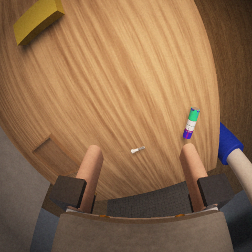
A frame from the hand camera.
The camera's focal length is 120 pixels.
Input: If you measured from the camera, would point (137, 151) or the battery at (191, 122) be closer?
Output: battery at (191, 122)
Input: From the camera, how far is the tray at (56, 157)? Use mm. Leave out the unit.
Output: 286
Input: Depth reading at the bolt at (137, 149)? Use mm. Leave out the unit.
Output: 253
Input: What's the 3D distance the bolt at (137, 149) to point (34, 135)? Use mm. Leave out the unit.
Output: 267
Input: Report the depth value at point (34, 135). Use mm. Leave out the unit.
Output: 256
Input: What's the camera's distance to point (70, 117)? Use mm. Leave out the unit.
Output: 226
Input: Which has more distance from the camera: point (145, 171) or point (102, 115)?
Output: point (145, 171)
